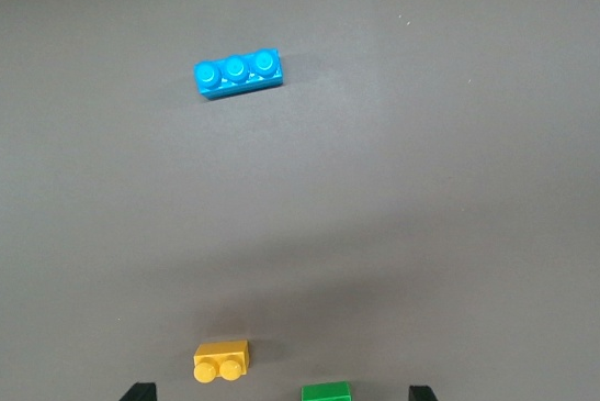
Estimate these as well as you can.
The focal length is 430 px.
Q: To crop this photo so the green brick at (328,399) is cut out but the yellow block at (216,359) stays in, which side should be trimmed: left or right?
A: Right
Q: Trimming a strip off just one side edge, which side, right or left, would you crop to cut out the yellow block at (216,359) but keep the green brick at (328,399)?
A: Left
